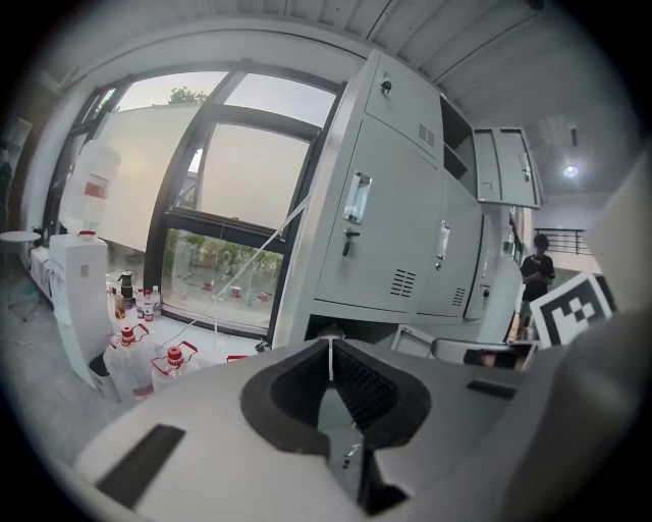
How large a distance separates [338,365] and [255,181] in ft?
3.861

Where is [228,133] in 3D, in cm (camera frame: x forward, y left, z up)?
(81.6, 74.1, 96.3)

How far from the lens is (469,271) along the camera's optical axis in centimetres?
44.0

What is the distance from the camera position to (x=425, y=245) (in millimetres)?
359

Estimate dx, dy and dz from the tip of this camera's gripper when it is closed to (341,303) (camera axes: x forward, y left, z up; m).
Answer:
(0.200, -0.019, -0.031)

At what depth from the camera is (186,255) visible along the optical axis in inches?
33.78

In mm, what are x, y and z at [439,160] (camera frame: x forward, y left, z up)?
(355, -336, 310)

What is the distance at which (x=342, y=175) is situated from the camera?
0.922 feet

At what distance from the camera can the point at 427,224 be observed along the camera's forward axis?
13.96 inches

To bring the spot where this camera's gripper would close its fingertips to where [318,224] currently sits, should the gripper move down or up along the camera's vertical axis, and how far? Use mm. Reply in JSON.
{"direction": "up", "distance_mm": 124}

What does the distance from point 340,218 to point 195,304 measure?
1.261 metres

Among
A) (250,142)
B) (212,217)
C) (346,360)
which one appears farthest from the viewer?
(250,142)

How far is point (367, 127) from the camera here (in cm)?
28.3

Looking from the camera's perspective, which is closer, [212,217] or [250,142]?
[212,217]

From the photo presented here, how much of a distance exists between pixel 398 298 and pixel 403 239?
0.143 metres

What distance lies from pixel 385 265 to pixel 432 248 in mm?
164

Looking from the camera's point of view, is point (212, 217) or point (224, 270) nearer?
point (212, 217)

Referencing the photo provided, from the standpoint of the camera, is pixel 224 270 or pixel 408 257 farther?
pixel 224 270

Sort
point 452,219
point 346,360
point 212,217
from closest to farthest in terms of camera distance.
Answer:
point 346,360 → point 452,219 → point 212,217

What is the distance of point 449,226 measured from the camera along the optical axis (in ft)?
1.258

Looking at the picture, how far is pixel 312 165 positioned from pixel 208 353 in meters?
1.296

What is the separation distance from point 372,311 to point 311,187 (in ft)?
2.437

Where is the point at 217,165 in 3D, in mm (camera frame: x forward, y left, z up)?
(859, 804, 702)

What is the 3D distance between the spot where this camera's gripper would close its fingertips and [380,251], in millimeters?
248

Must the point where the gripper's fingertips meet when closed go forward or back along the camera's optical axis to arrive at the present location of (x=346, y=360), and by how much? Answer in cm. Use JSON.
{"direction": "back", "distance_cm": 2.2}

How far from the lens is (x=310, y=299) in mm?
289

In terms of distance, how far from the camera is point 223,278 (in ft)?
3.110
